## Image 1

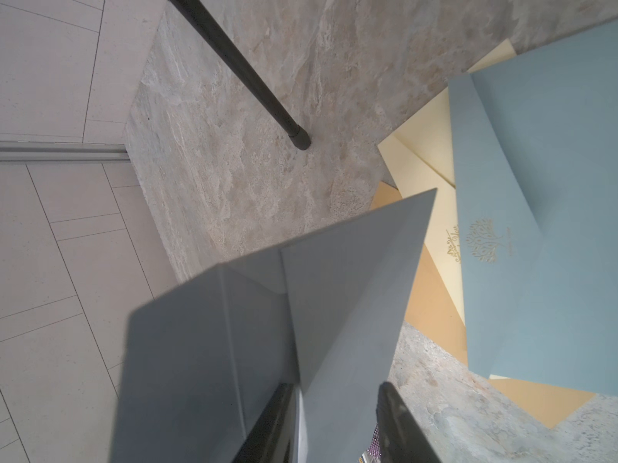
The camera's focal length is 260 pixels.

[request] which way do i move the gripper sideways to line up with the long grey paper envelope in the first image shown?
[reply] right
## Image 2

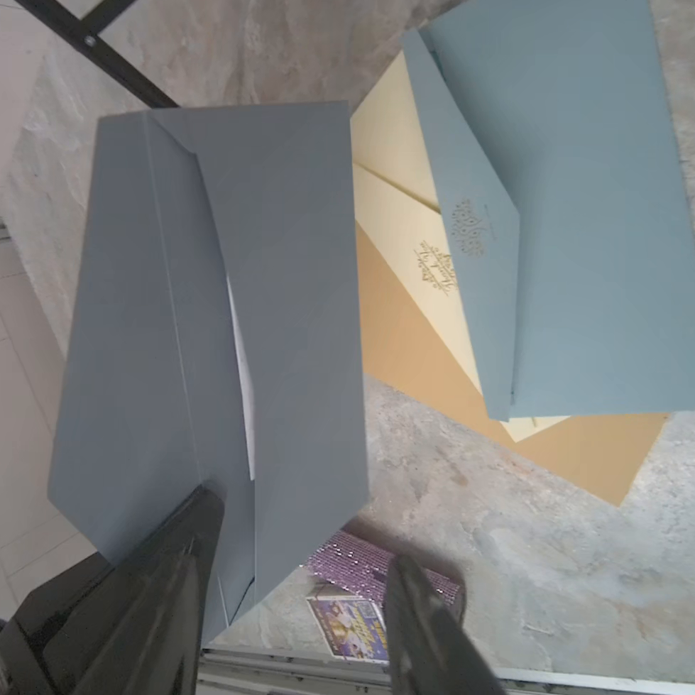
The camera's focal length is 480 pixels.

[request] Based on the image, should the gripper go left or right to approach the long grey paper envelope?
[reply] right
